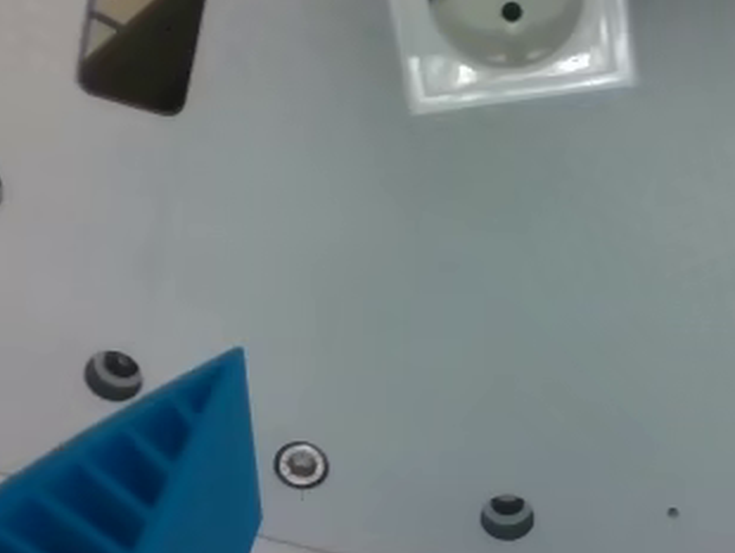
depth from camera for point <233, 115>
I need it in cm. about 43.1 cm
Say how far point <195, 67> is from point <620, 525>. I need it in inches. about 7.9 in
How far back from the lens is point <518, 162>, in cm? about 42.8 cm
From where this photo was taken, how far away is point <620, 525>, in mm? about 473 mm
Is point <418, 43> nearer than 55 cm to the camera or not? yes
